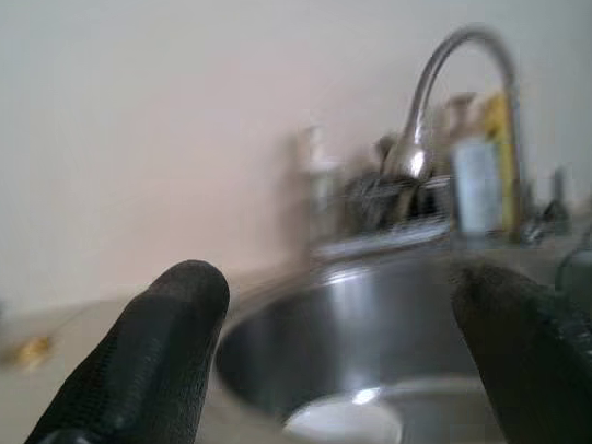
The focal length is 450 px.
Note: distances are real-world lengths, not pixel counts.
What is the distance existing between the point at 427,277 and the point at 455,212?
11.3 centimetres

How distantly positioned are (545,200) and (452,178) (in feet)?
0.593

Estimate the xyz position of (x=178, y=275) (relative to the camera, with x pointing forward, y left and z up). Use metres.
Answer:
(0.093, 0.024, -0.011)

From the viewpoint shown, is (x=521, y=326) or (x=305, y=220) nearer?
(x=521, y=326)

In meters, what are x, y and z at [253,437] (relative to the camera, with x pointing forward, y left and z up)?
(0.229, 0.022, -0.113)

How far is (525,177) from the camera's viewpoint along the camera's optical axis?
0.530 metres

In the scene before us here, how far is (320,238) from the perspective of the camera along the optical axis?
1.914ft

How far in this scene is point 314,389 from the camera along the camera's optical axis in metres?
0.497

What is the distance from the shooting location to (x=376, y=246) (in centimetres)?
57.3

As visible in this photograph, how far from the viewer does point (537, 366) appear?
0.068m

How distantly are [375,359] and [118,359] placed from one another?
1.684 feet

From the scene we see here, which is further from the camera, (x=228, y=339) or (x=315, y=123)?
(x=315, y=123)

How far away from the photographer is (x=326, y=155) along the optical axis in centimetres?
61.9

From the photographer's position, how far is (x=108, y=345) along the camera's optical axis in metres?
0.066

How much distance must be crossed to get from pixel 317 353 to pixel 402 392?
12.3 cm

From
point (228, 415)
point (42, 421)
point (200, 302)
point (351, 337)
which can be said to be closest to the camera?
point (42, 421)

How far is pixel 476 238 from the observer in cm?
58.3

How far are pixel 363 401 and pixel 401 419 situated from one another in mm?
46

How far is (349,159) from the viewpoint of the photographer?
0.623 meters

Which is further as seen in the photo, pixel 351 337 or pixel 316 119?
pixel 316 119

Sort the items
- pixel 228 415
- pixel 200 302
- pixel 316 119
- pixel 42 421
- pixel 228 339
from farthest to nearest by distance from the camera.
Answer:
pixel 316 119 → pixel 228 339 → pixel 228 415 → pixel 200 302 → pixel 42 421

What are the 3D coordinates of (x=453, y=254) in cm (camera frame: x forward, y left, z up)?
(54.7, -19.7, -4.0)

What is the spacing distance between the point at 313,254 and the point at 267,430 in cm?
34.8
